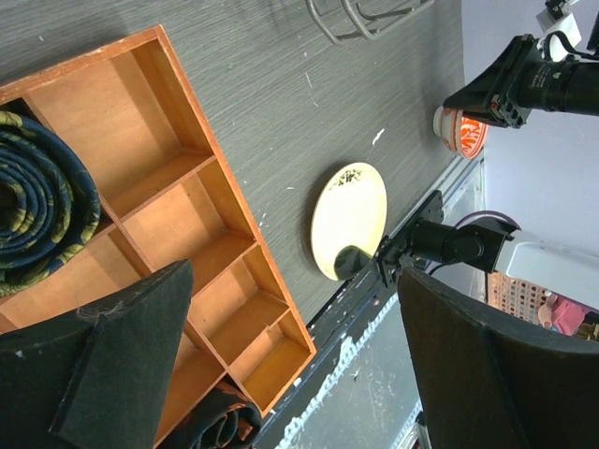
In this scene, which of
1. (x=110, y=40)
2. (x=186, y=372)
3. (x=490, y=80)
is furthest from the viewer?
(x=490, y=80)

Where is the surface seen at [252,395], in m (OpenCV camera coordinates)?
(-0.050, 0.178, 0.383)

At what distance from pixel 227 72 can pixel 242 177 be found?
9.3 centimetres

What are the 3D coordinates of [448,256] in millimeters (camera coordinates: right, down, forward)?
(223, 46, 547)

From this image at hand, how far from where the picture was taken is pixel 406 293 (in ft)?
0.452

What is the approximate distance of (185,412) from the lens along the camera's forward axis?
11.72 inches

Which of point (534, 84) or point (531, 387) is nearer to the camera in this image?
point (531, 387)

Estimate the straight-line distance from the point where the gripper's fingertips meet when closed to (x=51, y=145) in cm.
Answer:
14.3

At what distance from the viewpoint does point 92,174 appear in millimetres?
251

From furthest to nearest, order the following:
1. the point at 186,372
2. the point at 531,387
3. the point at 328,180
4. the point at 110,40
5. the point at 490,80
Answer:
the point at 490,80 → the point at 328,180 → the point at 186,372 → the point at 110,40 → the point at 531,387

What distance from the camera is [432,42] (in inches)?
21.42

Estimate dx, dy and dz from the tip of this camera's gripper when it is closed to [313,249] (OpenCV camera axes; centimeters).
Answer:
(1.7, 1.0, 27.2)

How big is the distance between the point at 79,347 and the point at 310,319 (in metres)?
0.415

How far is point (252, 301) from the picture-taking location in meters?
0.378

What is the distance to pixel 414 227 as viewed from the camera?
597mm

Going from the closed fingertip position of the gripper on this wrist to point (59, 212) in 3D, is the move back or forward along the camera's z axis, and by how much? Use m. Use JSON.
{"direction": "forward", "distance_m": 0.057}

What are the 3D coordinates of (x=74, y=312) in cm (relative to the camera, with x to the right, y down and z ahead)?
(-5.6, 2.2, 9.0)

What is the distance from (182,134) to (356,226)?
27.8 centimetres

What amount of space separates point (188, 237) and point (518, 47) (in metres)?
0.459

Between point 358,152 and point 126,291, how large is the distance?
1.318ft

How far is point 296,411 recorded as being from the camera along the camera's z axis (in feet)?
1.598

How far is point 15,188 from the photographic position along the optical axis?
19.3 centimetres

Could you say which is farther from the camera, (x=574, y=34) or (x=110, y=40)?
(x=574, y=34)

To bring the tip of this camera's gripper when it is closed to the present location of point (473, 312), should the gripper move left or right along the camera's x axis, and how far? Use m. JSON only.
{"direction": "right", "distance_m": 0.046}

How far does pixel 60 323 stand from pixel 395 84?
0.502 metres

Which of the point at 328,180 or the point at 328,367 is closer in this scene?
the point at 328,180

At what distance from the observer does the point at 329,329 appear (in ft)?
1.663
